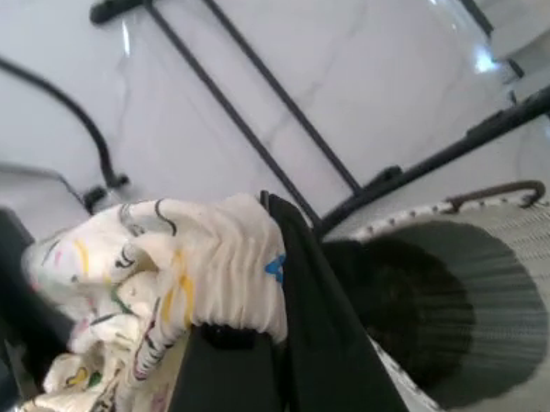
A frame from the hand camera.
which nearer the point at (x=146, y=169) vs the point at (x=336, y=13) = the point at (x=146, y=169)
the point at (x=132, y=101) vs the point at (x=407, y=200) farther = the point at (x=407, y=200)
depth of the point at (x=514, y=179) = 4.4 feet
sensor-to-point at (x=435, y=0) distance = 4.6 feet
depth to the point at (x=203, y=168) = 3.4 feet
